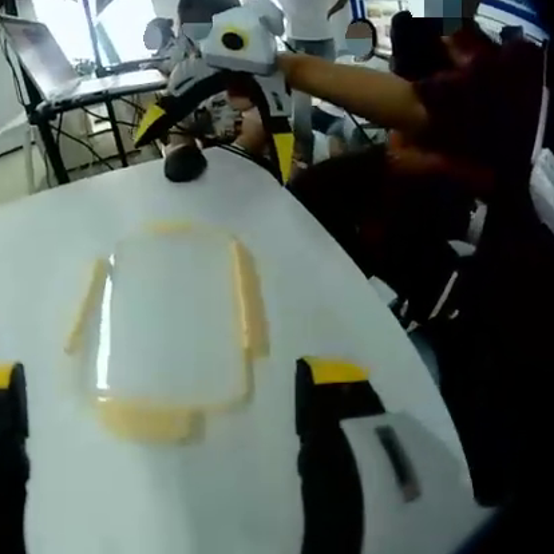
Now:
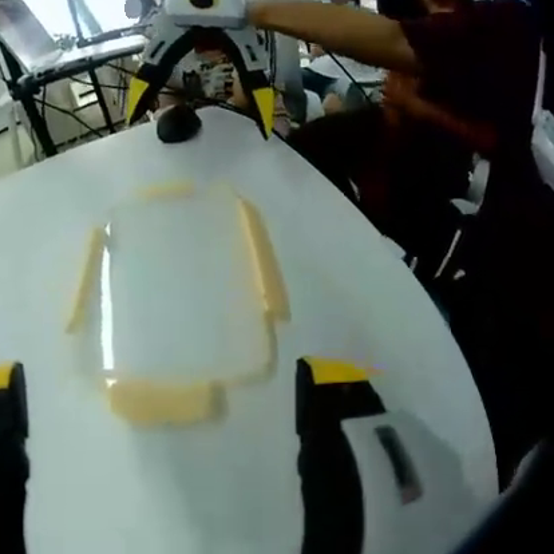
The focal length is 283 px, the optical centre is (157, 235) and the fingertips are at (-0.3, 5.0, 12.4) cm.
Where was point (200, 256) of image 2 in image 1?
[193, 292]
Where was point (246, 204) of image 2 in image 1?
[240, 246]
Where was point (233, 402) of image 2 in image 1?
[210, 427]
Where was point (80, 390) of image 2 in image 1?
[76, 406]
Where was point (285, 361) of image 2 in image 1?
[263, 393]
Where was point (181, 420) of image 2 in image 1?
[167, 439]
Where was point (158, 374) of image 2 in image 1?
[148, 396]
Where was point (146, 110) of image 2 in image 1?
[155, 138]
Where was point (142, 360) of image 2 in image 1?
[135, 382]
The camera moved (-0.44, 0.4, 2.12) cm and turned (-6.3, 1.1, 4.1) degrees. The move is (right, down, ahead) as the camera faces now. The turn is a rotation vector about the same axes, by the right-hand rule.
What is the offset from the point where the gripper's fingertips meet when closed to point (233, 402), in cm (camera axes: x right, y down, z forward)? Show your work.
Match in image 1: (210, 427)
Lens distortion: too large to triangulate
Estimated depth: about 14.5 cm
Right of the camera: about 4.6 cm
Down from the camera: about 10.1 cm
From the fingertips = (right, down, depth) - fingertips = (4.6, 10.1, 14.5) - (-0.3, 5.0, 12.4) = (4.9, 5.1, 2.1) cm
Between the fingers? no
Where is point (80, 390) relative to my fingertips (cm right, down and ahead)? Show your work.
Match in image 1: (76, 406)
Lens distortion: too large to triangulate
Estimated depth: about 17.3 cm
Right of the camera: about -5.4 cm
Down from the camera: about 10.9 cm
From the fingertips = (right, down, depth) - fingertips = (-5.4, 10.9, 17.3) - (-0.3, 5.0, 12.4) = (-5.1, 5.9, 4.9) cm
Between the fingers? no
